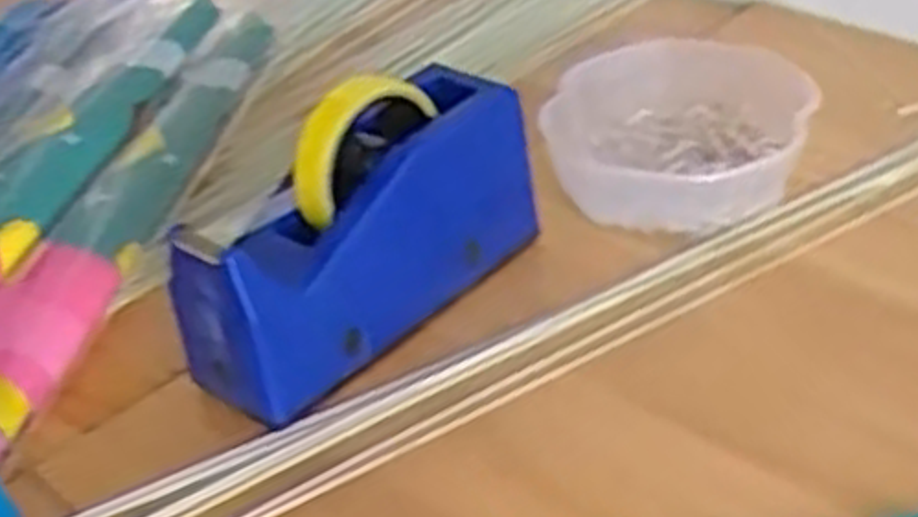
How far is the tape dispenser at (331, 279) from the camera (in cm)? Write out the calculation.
Edge pixels: (187, 365), (526, 133)
Real size ≈ 20.6 cm
Apparent size = √((526 - 187)² + (365 - 133)²) = 411 px
Focal length ≈ 1250 px
Distance from the camera = focal length × real size / apparent size = 1250 × 20.6 / 411 = 62.7 cm
